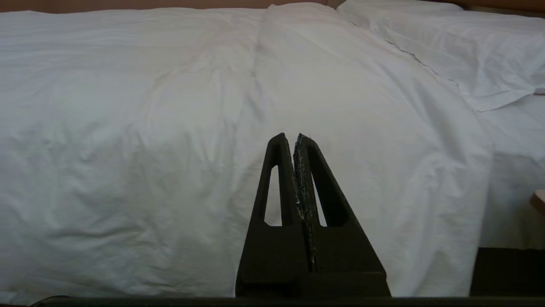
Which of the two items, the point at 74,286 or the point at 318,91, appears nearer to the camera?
the point at 318,91

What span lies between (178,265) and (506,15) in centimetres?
120.8

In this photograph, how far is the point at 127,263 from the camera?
51.7 cm

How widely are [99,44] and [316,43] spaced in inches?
27.45

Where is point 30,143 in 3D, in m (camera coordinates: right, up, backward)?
(-0.417, 0.019, -0.471)

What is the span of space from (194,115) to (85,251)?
12.48 inches

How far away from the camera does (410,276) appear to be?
375 millimetres

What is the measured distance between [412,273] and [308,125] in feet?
0.816

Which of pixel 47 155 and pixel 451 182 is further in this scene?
pixel 47 155

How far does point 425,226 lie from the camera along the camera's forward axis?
1.232 ft

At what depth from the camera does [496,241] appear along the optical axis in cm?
53.1

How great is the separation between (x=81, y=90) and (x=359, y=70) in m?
0.514

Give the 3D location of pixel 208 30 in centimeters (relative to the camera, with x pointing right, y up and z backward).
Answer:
(-24.2, 45.8, -102.7)

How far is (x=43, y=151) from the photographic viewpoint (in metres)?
0.471

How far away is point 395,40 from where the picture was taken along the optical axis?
3.194 ft

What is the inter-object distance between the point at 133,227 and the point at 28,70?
17.60 inches

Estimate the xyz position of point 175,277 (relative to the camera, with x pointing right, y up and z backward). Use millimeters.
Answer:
(-183, -231, -515)

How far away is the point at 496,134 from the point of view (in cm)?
46.6

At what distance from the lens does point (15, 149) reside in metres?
0.468

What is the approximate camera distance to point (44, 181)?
46.8cm

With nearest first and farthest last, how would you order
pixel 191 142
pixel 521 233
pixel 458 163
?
pixel 458 163 → pixel 191 142 → pixel 521 233

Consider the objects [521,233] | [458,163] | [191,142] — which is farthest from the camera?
[521,233]

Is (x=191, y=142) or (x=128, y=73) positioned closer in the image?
(x=191, y=142)
